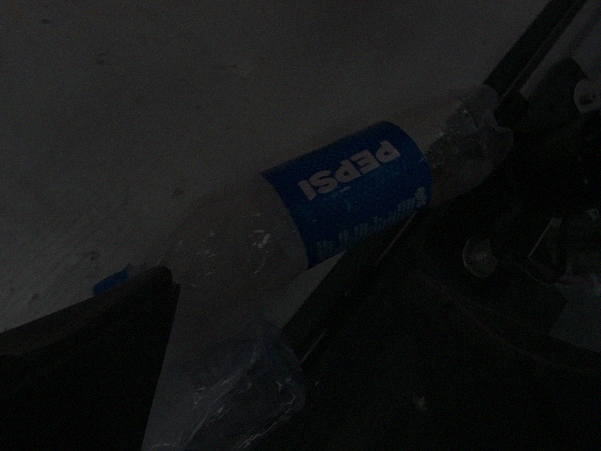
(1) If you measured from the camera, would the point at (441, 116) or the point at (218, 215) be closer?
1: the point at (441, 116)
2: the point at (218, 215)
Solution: 2
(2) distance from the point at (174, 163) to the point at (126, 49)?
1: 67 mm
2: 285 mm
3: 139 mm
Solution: 1
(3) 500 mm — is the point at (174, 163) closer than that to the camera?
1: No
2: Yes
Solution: 2
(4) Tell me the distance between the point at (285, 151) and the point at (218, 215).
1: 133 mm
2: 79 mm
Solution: 2
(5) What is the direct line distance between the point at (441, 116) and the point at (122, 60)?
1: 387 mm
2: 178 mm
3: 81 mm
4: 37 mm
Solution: 2
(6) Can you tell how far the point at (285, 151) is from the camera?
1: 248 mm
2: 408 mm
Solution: 1
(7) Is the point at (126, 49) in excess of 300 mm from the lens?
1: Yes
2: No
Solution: 2
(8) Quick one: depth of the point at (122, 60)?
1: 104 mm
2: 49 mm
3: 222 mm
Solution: 3
